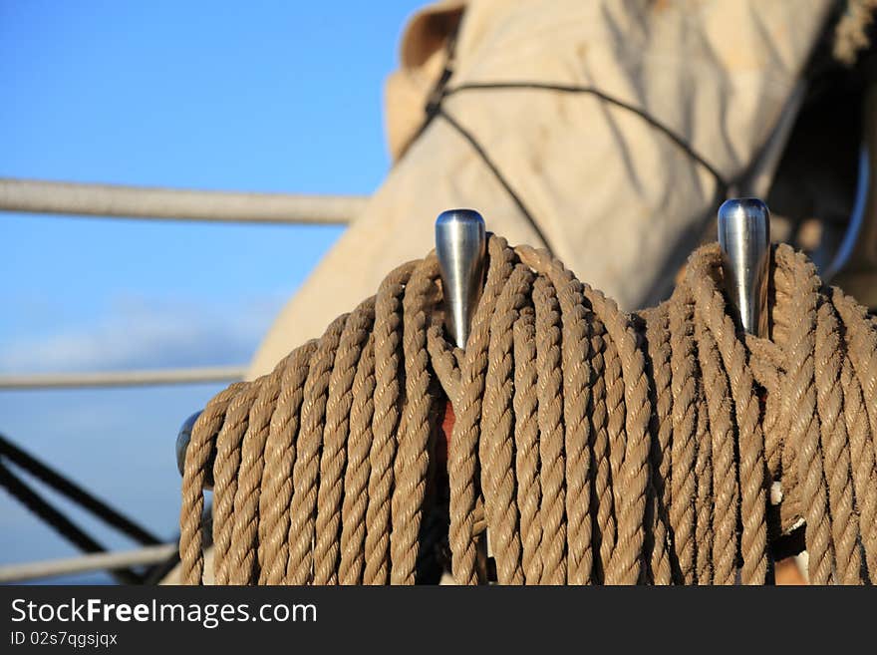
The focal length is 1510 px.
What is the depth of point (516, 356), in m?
1.209
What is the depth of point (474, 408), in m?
1.192
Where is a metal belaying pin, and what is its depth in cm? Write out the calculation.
Pixel: (460, 267)
Endpoints: (460, 209), (460, 347)
Size in the image = 347 − 209 = 138 px
Actual size ≈ 11.5 cm
Depth = focal length × actual size / size in the image = 1510 × 11.5 / 138 = 125.8 cm
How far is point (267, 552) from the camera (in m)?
1.205
